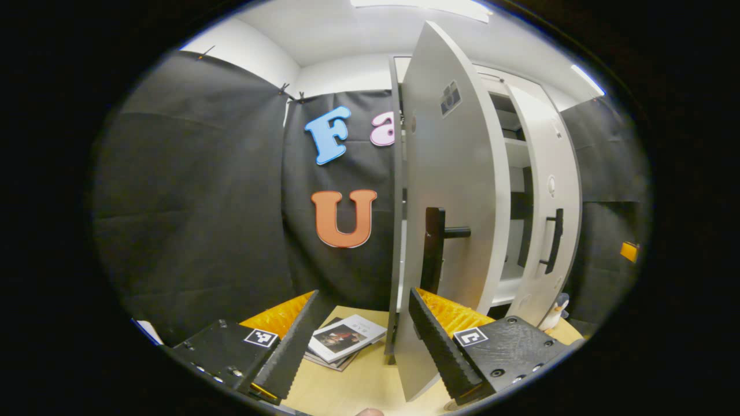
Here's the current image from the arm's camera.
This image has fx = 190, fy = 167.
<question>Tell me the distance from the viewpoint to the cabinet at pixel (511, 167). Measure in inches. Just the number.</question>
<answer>20.6</answer>
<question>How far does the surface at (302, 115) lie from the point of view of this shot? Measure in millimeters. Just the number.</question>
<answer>926</answer>
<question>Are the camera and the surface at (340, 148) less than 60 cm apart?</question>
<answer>No.</answer>
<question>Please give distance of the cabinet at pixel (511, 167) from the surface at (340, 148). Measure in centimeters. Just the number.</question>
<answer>80.7</answer>
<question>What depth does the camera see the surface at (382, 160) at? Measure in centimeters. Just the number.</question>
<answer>88.6</answer>
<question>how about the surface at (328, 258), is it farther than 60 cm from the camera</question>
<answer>Yes.</answer>
